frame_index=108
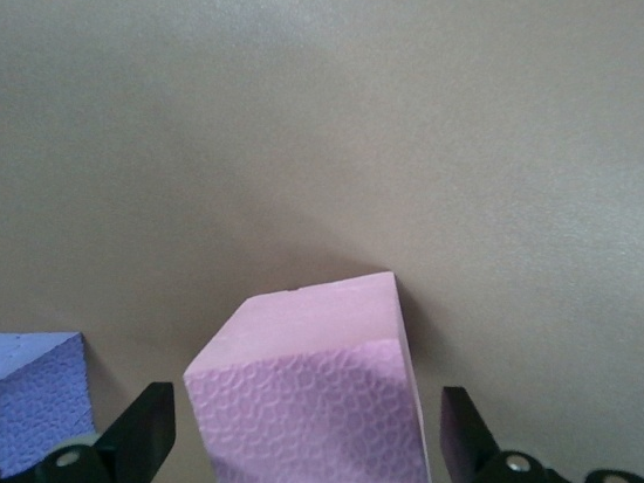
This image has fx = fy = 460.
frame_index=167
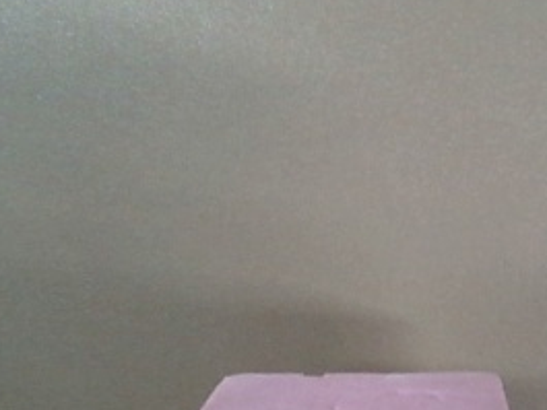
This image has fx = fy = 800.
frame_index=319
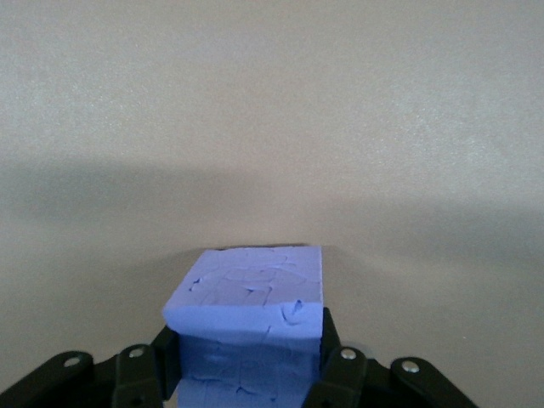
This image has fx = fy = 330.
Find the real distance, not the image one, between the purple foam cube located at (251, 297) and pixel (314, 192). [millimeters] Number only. 76
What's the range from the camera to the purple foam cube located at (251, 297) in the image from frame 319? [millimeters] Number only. 122
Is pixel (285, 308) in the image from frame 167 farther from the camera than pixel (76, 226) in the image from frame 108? Yes.
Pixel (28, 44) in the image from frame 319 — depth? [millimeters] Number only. 167
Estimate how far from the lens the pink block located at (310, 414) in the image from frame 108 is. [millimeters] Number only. 119
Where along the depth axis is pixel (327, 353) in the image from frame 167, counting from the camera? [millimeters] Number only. 229
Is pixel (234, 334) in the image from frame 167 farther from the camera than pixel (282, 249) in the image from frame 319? Yes.
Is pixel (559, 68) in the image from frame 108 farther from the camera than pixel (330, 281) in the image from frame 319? No.
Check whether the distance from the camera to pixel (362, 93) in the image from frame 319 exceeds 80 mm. Yes.
